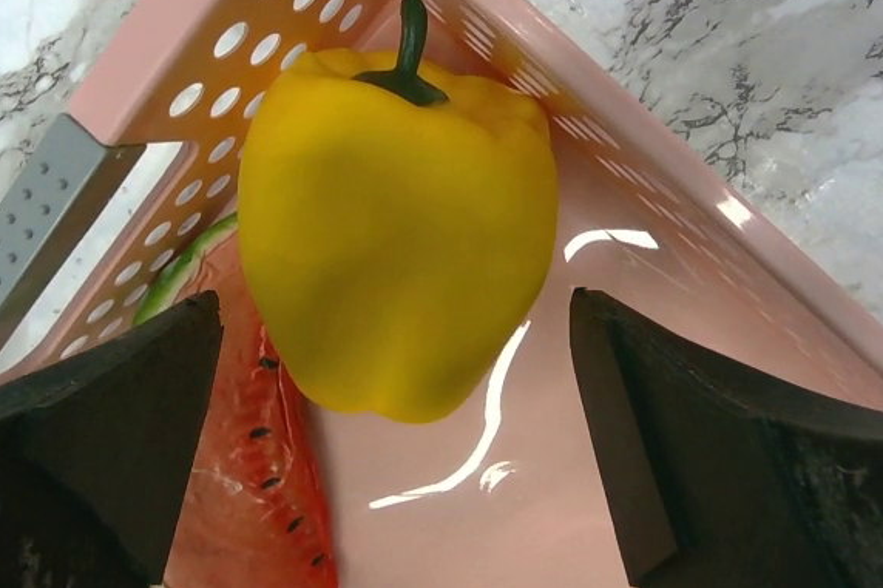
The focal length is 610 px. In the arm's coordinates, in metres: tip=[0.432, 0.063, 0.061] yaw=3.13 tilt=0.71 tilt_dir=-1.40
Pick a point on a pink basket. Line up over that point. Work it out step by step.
Pink basket: pixel (480, 502)
Where the gripper would land: (397, 309)
Error right in the image ≈ 0.018 m
Error up in the image ≈ -0.081 m
Image right, in the arm's axes = (cos(yaw), sin(yaw)) = (cos(3.13), sin(3.13)) = (-1.000, 0.012)
Image up, in the arm's axes = (-sin(yaw), cos(yaw)) = (-0.012, -1.000)
Move = error right · image right + error up · image up = 0.018 · (-1.000, 0.012) + (-0.081) · (-0.012, -1.000) = (-0.017, 0.081) m
Target = tip + move = (0.432, 0.063) + (-0.017, 0.081) = (0.415, 0.144) m
Distance to move = √((-0.017)² + 0.081²) = 0.083 m
Lined up before the move (within 0.02 m)? 0.083 ≥ 0.02, so no
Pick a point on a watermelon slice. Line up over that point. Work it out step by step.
Watermelon slice: pixel (253, 530)
Where the gripper would land: (397, 309)
Error right in the image ≈ -0.053 m
Error up in the image ≈ -0.082 m
Image right, in the arm's axes = (cos(yaw), sin(yaw)) = (cos(3.13), sin(3.13)) = (-1.000, 0.012)
Image up, in the arm's axes = (-sin(yaw), cos(yaw)) = (-0.012, -1.000)
Move = error right · image right + error up · image up = -0.053 · (-1.000, 0.012) + (-0.082) · (-0.012, -1.000) = (0.054, 0.081) m
Target = tip + move = (0.432, 0.063) + (0.054, 0.081) = (0.486, 0.144) m
Distance to move = √(0.054² + 0.081²) = 0.097 m
Lined up before the move (within 0.02 m)? 0.097 ≥ 0.02, so no
